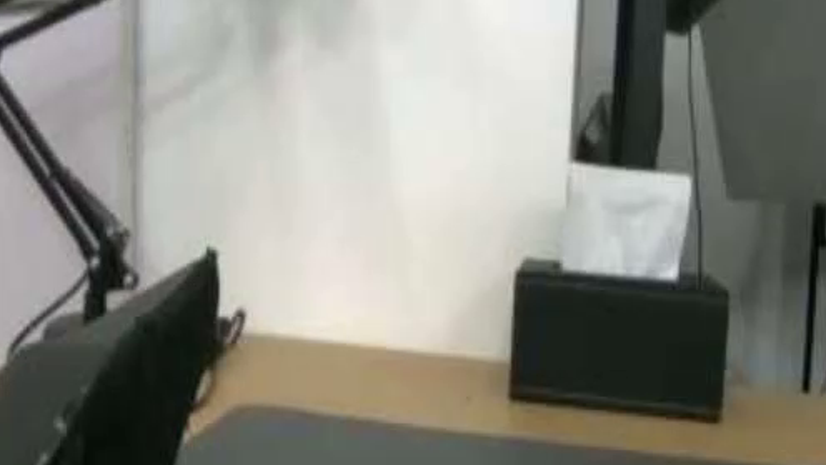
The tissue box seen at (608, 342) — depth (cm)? The tissue box seen at (608, 342) sits about 74.7 cm away.
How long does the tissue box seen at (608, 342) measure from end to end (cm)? Estimated 19.3 cm.
